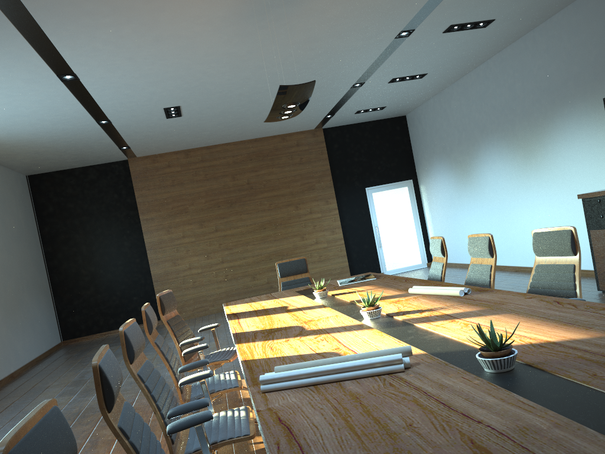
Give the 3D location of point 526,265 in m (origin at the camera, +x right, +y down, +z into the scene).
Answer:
(3.87, 0.25, 9.06)

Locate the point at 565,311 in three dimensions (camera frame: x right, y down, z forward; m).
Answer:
(1.29, 0.30, 2.57)

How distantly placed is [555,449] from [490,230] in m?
9.22

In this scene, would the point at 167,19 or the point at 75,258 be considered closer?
the point at 167,19

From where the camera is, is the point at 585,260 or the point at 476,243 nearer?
the point at 476,243

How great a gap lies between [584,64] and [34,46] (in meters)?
6.61

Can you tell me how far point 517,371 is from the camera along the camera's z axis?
6.14ft

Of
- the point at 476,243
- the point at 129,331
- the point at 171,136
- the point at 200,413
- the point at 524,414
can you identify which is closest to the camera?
the point at 524,414

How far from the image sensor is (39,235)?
36.6 ft

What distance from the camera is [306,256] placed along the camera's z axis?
39.8ft

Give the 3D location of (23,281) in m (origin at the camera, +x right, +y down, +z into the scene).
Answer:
(-5.19, 0.56, 9.75)

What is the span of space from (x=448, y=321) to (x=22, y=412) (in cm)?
532

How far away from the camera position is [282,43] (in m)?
6.34

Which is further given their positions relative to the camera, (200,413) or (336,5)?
(336,5)

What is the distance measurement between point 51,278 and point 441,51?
29.3ft

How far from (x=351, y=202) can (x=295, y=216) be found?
1.41 meters

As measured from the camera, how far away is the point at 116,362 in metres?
2.20

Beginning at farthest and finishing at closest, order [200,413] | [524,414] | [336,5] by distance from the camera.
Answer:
[336,5] → [200,413] → [524,414]

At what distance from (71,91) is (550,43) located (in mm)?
6565

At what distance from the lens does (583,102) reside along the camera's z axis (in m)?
7.06

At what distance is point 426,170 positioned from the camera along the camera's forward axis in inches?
478

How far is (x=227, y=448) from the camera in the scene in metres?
3.77

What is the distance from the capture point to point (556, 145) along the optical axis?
25.4 feet
